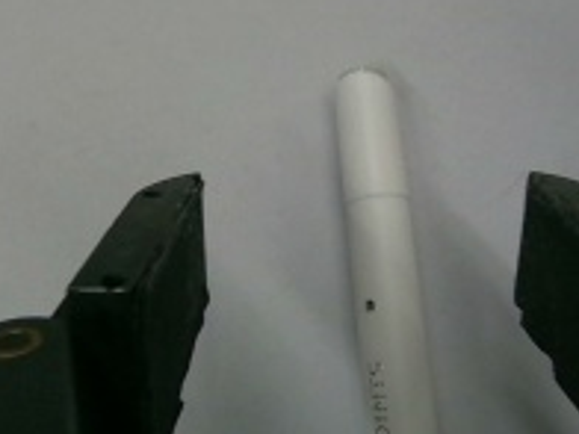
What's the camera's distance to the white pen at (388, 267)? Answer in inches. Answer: It's roughly 4.6 in from the lens.
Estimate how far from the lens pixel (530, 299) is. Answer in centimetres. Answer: About 9.4 cm from the camera.
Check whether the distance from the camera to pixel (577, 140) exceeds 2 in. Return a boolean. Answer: True
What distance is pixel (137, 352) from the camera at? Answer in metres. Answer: About 0.070 m from the camera.
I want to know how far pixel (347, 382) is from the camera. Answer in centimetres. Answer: Its depth is about 12.4 cm.
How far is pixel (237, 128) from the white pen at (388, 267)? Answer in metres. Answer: Around 0.046 m, point to point.
